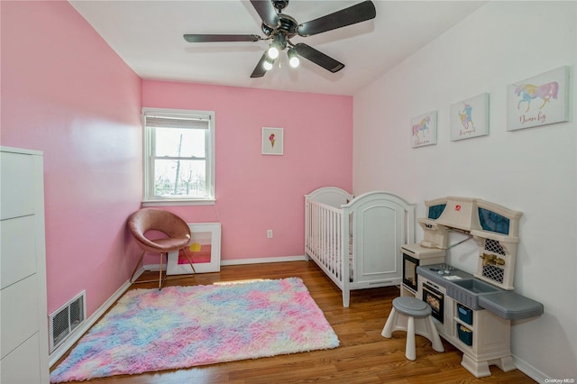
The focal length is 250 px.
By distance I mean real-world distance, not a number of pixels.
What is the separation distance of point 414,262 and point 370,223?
488mm

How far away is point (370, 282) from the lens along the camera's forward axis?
2369 mm

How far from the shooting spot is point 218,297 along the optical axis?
2.48m

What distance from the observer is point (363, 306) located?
2342mm

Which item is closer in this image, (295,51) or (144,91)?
(295,51)

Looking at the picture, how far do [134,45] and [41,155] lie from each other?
5.42ft

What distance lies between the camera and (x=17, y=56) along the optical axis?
53.5 inches

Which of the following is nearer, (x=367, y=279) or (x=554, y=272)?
(x=554, y=272)

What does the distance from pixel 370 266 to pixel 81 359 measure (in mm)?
2306

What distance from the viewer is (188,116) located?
3273 millimetres

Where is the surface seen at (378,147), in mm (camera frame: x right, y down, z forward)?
(1129, -562, 3113)

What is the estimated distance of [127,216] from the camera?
2.74 meters

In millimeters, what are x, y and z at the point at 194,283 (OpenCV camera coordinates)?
(-1087, 1056, 2855)

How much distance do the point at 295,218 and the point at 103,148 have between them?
238 centimetres

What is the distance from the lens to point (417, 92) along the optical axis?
2.41 m

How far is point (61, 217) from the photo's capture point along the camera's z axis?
1.71 metres

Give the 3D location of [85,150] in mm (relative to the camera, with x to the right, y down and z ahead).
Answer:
(-1617, -326, 1968)

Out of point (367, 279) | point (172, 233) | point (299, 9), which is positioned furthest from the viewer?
point (172, 233)

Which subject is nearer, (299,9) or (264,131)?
(299,9)

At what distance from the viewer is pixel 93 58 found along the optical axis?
205 centimetres

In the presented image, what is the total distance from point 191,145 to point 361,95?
2.46 metres

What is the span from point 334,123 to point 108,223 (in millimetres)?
3035

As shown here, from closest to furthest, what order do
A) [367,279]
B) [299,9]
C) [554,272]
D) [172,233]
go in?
1. [554,272]
2. [299,9]
3. [367,279]
4. [172,233]
